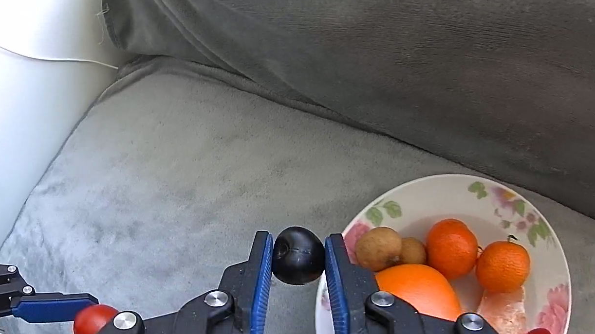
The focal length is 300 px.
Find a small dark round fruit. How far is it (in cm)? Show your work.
Location: (299, 253)
Edge pixels: (298, 226), (298, 285)
Apparent size = 285 − 226 = 59 px
Physical size ≈ 2.5 cm
Depth = focal length × physical size ÷ apparent size = 300 × 2.5 ÷ 59 = 12.7 cm
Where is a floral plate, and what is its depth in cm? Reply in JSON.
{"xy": [494, 211], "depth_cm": 18.1}
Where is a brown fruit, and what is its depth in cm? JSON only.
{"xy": [378, 250], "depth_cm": 16.5}
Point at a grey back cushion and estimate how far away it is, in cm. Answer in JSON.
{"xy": [475, 37], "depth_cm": 13.2}
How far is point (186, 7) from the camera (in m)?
0.255
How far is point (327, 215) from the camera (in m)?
0.232
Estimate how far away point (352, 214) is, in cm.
22.7
